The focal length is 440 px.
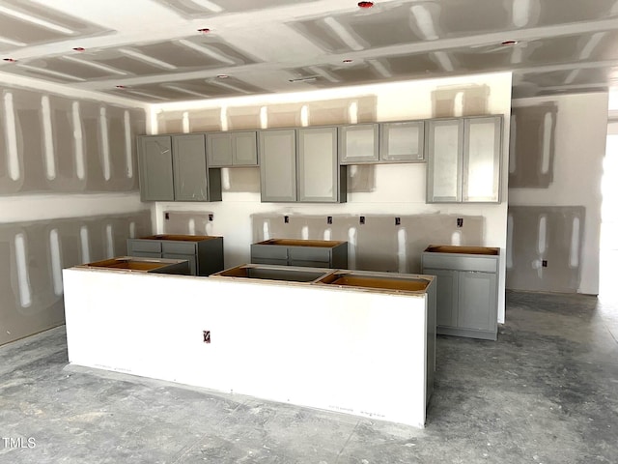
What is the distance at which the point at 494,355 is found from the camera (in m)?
3.80

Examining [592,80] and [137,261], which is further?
[592,80]

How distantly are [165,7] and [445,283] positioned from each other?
325 cm

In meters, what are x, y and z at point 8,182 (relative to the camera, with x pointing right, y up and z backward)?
(-2.87, 0.47, -4.20)

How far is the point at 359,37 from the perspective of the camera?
3248 mm

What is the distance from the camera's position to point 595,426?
266 centimetres

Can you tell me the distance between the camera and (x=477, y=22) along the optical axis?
2.98 metres

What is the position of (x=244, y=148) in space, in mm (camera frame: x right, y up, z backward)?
(-766, 996, -5250)

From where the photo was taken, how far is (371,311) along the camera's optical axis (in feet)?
8.78

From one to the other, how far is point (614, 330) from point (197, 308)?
405cm

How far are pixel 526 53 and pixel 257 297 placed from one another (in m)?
3.03

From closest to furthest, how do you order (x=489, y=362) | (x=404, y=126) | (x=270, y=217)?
(x=489, y=362)
(x=404, y=126)
(x=270, y=217)

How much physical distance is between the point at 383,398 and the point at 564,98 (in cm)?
484

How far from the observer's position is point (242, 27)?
3014 mm

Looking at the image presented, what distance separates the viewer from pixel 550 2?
2.65 m

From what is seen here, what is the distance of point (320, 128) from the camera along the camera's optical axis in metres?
4.89

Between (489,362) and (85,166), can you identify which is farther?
(85,166)

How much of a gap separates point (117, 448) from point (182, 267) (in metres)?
1.50

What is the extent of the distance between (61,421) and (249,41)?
2.91 meters

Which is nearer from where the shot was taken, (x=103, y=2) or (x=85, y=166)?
(x=103, y=2)

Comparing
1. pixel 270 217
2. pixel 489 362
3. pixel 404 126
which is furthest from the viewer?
pixel 270 217

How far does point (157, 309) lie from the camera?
3262mm

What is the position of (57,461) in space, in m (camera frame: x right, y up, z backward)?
(-1.36, -1.24, -2.38)
